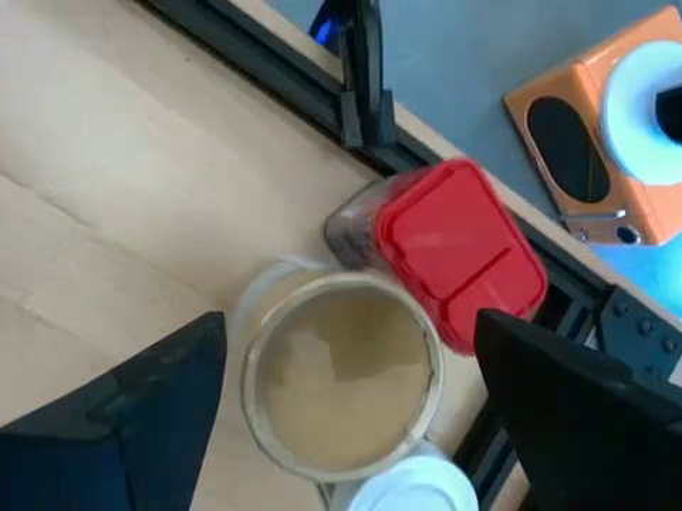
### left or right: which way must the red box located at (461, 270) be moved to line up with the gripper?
Left

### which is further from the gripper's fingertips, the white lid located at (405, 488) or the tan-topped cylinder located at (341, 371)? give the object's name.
The white lid

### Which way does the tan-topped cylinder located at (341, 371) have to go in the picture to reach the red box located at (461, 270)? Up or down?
Up

